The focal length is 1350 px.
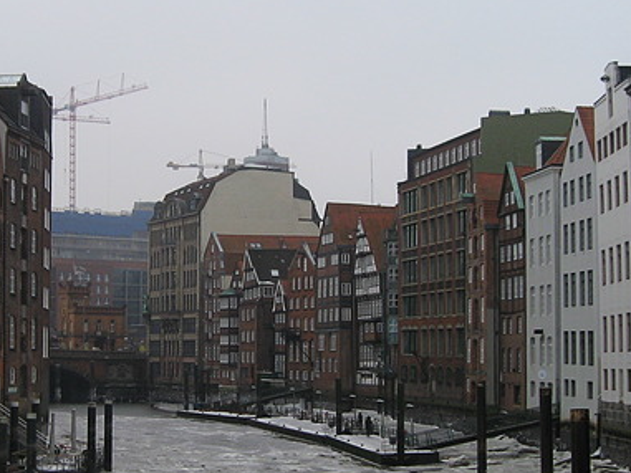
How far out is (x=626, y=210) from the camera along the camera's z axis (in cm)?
7618

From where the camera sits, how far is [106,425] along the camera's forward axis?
69.6 meters

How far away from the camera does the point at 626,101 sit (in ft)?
246

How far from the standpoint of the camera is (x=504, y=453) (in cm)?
7832

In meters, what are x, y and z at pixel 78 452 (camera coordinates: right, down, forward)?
(-13.31, 12.17, 75.24)

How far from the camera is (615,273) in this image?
257ft

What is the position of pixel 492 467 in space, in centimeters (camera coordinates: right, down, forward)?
(908, 1191, 7083)

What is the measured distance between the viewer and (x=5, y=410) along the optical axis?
248 feet

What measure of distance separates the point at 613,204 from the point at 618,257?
3220 millimetres

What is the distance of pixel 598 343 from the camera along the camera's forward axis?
8111 centimetres

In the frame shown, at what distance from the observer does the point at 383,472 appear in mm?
70460

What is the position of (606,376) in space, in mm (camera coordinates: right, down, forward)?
(16632, 8021, 79313)

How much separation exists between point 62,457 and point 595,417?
103 feet

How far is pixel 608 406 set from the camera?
256 ft
